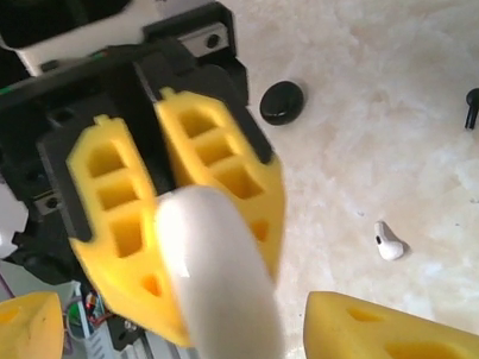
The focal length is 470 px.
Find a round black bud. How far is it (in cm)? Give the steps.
Position in the image: (282, 101)
Opposite edges: (265, 120), (299, 87)
Span in pixels = √((299 − 265)² + (120 − 87)²) = 47 px
Actual span ≈ 4.8 cm
Depth = focal length × actual span ÷ span in pixels = 470 × 4.8 ÷ 47 = 48.0 cm
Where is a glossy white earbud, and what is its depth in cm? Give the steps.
Position in the image: (390, 239)
Opposite edges: (374, 231), (401, 257)
Span in pixels = √((401 − 374)² + (257 − 231)²) = 37 px
Actual span ≈ 2.6 cm
Depth = focal length × actual span ÷ span in pixels = 470 × 2.6 ÷ 37 = 33.0 cm
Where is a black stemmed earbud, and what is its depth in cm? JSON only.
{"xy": [476, 104], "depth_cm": 34.5}
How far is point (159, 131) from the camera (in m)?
0.180
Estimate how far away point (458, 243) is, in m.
0.318
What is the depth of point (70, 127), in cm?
14.3
